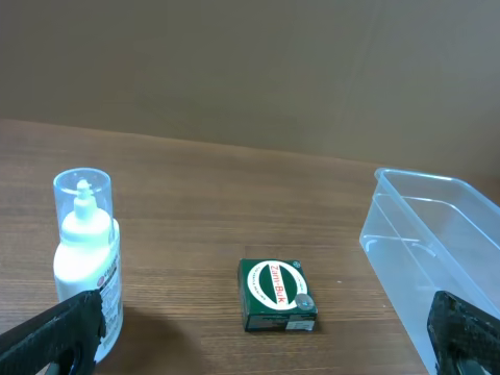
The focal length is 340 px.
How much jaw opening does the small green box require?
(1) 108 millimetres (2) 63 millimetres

(2)

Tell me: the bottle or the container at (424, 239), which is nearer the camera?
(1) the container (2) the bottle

(2)

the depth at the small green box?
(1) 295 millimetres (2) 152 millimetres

(1)

